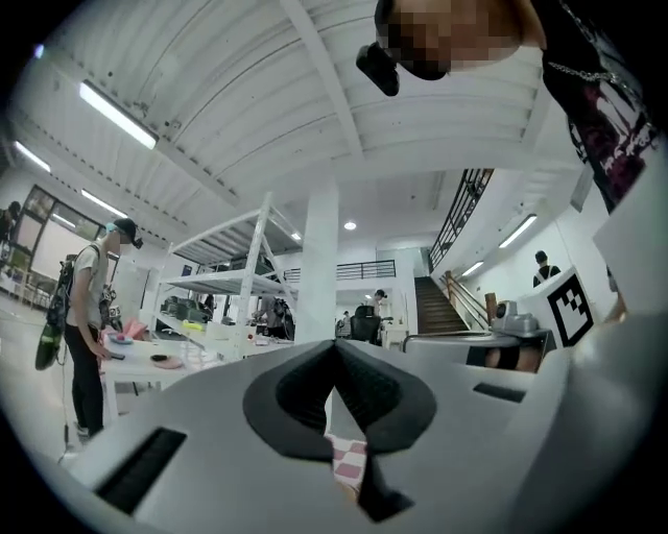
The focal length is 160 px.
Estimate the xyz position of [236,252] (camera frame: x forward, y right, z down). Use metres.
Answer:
(1.544, -1.011, -0.126)

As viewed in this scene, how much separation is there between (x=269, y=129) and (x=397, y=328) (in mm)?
3677

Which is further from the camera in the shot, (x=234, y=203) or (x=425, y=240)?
(x=425, y=240)

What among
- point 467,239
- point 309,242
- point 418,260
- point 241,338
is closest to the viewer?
point 241,338

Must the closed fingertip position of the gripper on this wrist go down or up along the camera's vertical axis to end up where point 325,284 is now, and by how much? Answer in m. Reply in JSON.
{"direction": "down", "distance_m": 0.092}

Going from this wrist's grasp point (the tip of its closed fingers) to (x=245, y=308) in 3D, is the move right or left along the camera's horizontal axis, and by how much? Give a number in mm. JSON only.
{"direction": "left", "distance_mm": 442}

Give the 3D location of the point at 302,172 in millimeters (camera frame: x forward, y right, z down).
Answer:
(1746, -345, -1126)

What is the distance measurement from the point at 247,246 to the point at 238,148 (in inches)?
47.10

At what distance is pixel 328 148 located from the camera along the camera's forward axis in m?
1.489

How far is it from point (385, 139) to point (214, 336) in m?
2.211

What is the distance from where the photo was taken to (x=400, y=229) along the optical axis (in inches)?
246.48

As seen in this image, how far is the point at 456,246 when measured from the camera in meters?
3.381

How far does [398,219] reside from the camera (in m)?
6.287

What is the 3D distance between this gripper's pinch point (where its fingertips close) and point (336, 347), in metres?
0.012

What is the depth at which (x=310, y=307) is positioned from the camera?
1.074 metres

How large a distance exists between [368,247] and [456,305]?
4.375 metres

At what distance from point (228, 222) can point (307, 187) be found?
97.4 centimetres

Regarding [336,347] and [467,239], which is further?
[467,239]

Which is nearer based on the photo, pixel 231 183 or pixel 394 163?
pixel 394 163

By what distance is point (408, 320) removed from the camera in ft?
9.053

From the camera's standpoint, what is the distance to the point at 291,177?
178.9 cm

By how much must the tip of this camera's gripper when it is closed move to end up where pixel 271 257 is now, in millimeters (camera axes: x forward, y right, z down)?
(856, -381, -101)

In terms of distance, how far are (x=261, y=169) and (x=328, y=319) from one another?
1.943 m

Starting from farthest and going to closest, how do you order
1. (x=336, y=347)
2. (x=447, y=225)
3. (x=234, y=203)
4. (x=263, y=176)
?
(x=447, y=225), (x=234, y=203), (x=263, y=176), (x=336, y=347)

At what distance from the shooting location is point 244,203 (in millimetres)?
2040

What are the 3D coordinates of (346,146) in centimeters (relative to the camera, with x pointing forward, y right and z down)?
(145.5, 16.7, -127.2)

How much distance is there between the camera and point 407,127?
3.796ft
